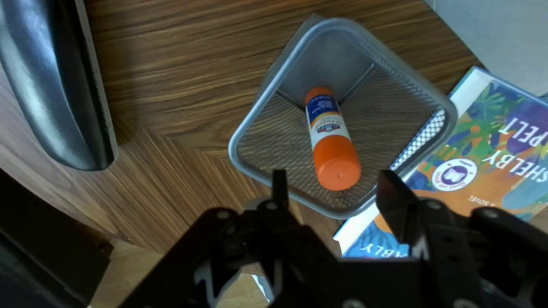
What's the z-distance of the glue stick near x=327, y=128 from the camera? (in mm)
~213mm
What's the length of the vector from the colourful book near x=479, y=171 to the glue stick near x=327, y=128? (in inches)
~6.4in
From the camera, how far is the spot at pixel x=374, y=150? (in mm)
~308mm
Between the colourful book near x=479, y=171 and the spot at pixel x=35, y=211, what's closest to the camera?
The colourful book near x=479, y=171
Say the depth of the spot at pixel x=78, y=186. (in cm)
~32.9cm
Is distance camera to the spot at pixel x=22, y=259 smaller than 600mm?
Nope
